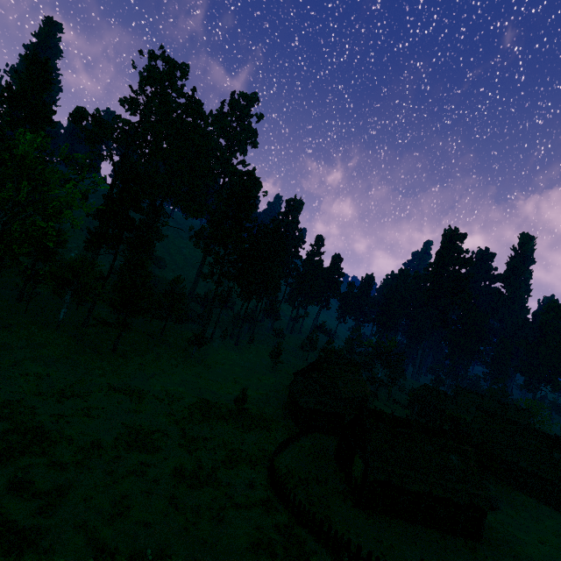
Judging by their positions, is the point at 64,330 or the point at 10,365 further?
the point at 64,330

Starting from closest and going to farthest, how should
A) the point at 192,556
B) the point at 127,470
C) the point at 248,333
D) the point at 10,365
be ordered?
the point at 192,556, the point at 127,470, the point at 10,365, the point at 248,333

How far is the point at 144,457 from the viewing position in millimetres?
22422

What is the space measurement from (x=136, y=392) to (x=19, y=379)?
34.8 feet

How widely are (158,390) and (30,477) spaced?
17268 millimetres

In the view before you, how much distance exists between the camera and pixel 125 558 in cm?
1419

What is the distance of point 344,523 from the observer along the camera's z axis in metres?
23.3

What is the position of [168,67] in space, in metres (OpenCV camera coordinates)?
(-23.43, -44.57, 58.81)

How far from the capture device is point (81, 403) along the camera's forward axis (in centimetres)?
2706

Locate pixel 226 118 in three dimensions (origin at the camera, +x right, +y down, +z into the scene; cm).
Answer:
(-1258, -3773, 6544)

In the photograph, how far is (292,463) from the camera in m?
28.7

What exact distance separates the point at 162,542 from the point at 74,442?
1110 centimetres

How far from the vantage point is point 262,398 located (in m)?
42.1

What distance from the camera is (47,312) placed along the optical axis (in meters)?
42.2

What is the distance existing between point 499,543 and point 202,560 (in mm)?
29083

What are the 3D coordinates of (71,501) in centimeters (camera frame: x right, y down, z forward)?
(-1218, 1290, 1634)

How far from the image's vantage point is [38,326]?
35812 mm

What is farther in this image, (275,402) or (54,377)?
(275,402)

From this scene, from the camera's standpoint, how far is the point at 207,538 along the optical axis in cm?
1630

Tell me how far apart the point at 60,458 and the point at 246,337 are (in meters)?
57.4

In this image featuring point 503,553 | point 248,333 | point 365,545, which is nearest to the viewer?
point 365,545

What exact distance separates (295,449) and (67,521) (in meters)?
21.3

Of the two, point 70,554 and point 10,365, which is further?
point 10,365
